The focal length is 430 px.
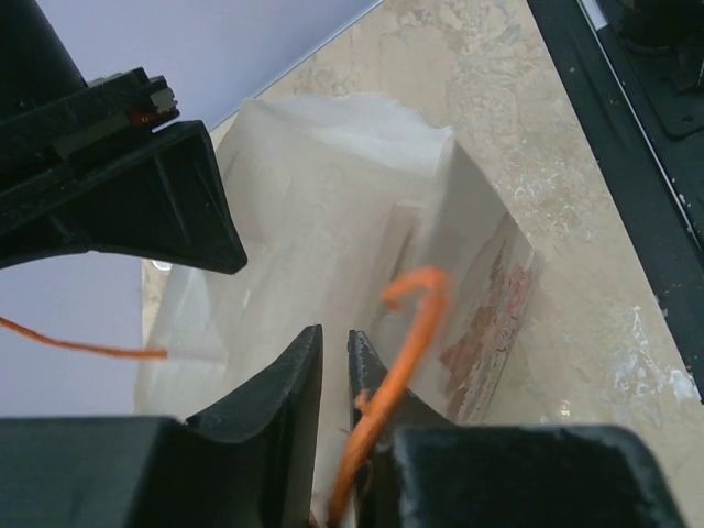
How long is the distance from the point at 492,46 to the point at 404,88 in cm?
10.6

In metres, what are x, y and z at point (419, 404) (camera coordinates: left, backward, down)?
(-0.012, -0.083, 0.027)

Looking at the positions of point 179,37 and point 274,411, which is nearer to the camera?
point 274,411

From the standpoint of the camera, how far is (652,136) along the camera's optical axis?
1.144 feet

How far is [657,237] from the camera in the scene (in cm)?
33.5

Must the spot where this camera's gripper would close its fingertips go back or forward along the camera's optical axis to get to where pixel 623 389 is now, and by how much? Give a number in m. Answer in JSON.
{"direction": "forward", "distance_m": 0.180}

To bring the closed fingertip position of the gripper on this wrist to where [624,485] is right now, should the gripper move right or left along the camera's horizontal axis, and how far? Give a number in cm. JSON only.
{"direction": "right", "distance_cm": 2.8}

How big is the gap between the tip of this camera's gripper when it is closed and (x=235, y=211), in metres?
0.111

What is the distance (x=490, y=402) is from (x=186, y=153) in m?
0.321

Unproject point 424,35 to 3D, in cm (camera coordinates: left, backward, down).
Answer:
(-7.7, -50.3, -27.4)

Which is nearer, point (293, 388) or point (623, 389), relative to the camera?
point (293, 388)

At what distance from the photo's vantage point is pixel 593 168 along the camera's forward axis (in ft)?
1.216

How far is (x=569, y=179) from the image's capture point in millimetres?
380

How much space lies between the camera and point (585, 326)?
0.351m

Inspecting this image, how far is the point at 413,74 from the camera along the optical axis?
50.2 cm

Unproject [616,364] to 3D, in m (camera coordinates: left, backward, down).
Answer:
(-0.203, -0.334, 0.076)

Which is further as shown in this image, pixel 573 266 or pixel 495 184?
pixel 495 184

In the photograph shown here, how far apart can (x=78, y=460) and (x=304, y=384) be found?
66 mm

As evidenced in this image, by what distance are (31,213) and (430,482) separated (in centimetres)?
15.5

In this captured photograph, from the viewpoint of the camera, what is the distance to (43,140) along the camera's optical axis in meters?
0.134

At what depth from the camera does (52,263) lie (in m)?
0.644

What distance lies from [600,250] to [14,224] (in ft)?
1.251

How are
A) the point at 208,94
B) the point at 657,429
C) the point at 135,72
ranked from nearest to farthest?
the point at 135,72
the point at 657,429
the point at 208,94

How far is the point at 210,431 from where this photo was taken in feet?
0.215

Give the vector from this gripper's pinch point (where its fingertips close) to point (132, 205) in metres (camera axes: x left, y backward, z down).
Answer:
(0.083, -0.023, -0.049)

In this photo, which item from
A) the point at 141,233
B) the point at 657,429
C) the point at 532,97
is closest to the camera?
the point at 141,233

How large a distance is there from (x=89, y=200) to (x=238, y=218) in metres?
0.078
